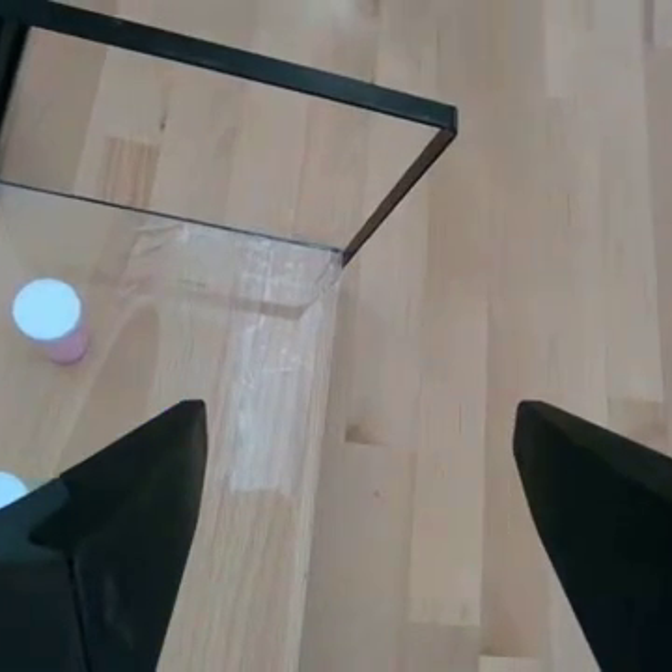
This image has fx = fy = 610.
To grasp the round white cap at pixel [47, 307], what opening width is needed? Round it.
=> Roughly 3 cm.
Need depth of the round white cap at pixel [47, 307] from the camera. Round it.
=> Roughly 25 cm.
